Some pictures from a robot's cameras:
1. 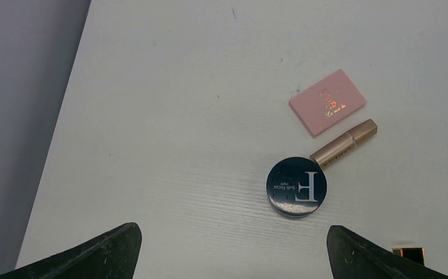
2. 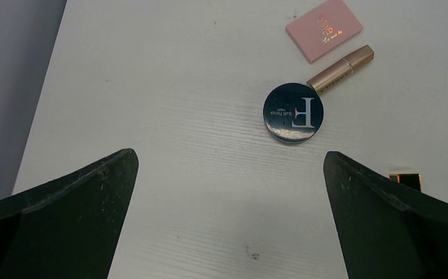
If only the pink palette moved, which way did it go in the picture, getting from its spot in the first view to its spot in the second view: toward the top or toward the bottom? Toward the top
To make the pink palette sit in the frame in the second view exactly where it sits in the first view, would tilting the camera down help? No
